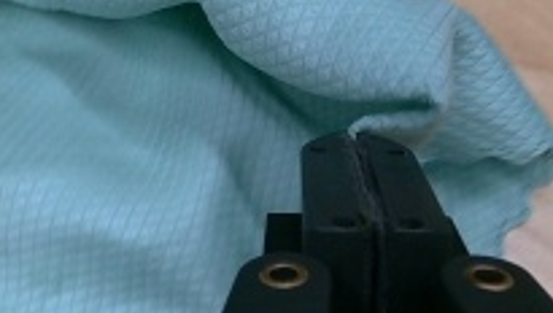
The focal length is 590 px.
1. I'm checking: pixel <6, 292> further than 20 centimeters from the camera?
No.
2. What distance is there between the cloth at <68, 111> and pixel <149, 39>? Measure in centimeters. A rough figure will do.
3 centimeters.
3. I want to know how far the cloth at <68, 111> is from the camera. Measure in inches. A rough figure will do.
6 inches.
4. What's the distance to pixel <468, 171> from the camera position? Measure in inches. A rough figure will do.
5 inches.
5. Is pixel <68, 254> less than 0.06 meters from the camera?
No.
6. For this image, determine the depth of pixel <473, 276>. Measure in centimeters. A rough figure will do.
7 centimeters.
